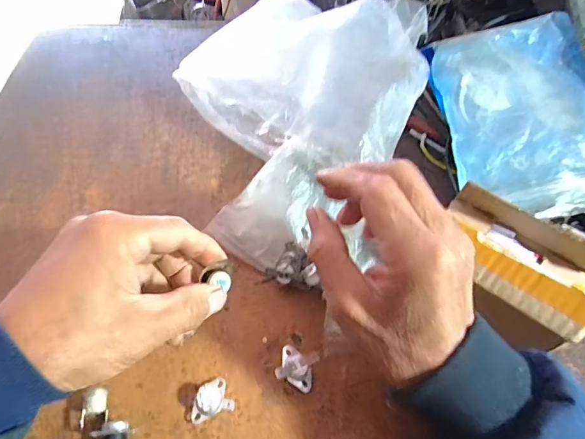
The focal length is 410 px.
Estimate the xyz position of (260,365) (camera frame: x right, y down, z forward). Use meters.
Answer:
(-0.024, 0.104, 0.305)

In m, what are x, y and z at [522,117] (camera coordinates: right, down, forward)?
(0.224, -0.102, 0.428)

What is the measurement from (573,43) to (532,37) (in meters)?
0.041

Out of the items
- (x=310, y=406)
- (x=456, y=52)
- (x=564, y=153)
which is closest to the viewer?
(x=310, y=406)

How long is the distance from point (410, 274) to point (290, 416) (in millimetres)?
145

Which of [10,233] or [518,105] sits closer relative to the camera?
[10,233]

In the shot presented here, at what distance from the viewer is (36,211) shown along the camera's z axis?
1.159 feet

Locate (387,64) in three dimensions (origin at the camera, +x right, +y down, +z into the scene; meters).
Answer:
(0.086, -0.142, 0.382)

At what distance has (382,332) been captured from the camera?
0.755ft

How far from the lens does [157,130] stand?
1.421 ft

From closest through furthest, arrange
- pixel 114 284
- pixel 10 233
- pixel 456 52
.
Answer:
1. pixel 114 284
2. pixel 10 233
3. pixel 456 52

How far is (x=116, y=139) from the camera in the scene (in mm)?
413

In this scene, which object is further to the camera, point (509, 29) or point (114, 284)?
point (509, 29)

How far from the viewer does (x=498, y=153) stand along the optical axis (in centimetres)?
41.0

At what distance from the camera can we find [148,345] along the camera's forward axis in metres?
0.213

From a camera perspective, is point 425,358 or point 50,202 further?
point 50,202

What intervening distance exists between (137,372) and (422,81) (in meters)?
0.359

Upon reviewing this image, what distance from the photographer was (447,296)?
0.717 ft

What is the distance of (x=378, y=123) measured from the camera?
359 millimetres

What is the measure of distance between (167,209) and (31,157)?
153 millimetres

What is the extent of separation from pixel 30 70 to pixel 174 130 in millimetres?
212

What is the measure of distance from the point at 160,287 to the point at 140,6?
2.102 m

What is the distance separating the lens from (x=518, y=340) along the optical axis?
323 millimetres
